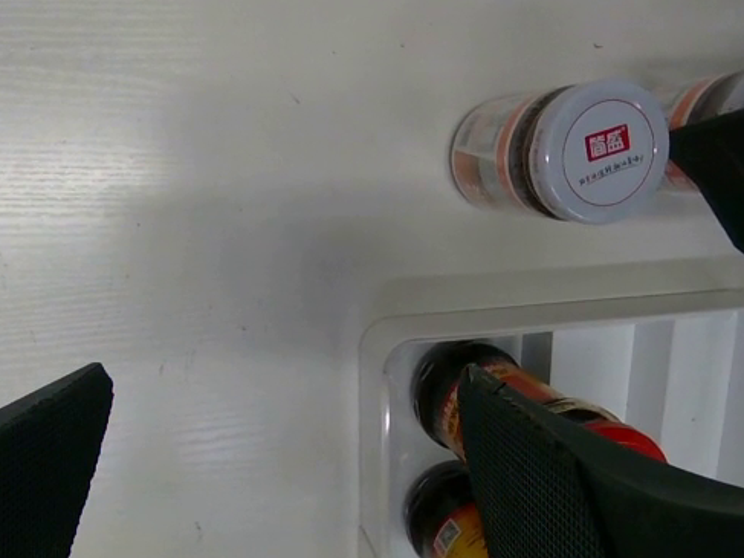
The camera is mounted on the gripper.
Query: What is the distance that the fingertips are from the white tray at (689,366)? Answer in a sentence.
Result: Distance from the claw tips to the white tray at (689,366) is estimated at 0.363 meters.
Query: Is the jar at (576,155) positioned to the left or right of the gripper in this frame? Answer in a sentence.
Result: Compared with the jaws, the jar at (576,155) is off to the right.
Query: How far ahead, along the approach direction, is the jar at (576,155) from the gripper fingers? Answer in a sentence.
Result: Projected onto the approach axis, the distance from the fingertips to the jar at (576,155) comes to 0.128 meters.
